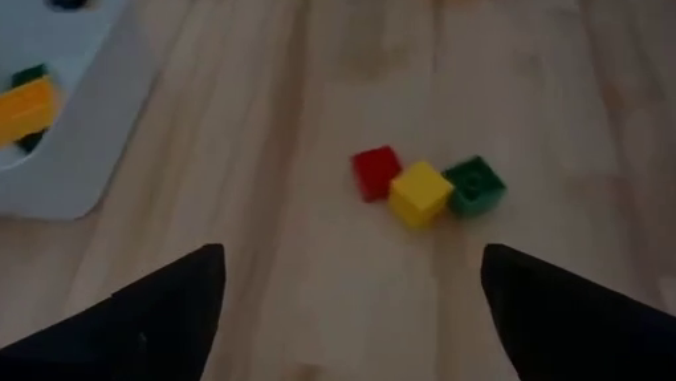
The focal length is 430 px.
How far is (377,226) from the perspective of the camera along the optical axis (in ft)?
1.02

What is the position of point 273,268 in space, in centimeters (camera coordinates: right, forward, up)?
(-4.5, 29.7, -5.4)

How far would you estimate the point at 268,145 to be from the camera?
1.163 ft

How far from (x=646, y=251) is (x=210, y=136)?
33.5 cm

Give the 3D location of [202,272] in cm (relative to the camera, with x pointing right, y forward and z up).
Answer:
(-2.8, 8.7, -1.7)

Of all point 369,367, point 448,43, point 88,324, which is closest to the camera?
point 88,324

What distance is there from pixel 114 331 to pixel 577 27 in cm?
46.6

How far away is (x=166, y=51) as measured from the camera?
0.42m

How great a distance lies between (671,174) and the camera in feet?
1.06

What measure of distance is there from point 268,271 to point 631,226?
0.25 meters

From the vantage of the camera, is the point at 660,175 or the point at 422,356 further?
the point at 660,175

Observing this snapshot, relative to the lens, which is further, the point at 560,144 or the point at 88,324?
the point at 560,144

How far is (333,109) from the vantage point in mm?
371

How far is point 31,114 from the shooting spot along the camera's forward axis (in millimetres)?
312

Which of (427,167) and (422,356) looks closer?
(422,356)

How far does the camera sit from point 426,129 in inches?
13.97

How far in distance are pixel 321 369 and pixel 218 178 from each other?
0.544 ft

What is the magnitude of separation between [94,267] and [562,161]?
1.175 ft

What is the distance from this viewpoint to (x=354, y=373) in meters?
0.26

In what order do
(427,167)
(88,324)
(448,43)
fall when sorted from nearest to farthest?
(88,324), (427,167), (448,43)

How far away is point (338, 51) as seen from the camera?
0.41m

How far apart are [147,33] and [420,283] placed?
0.37 metres

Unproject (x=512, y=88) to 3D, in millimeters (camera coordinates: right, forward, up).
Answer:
(149, 374, 88)
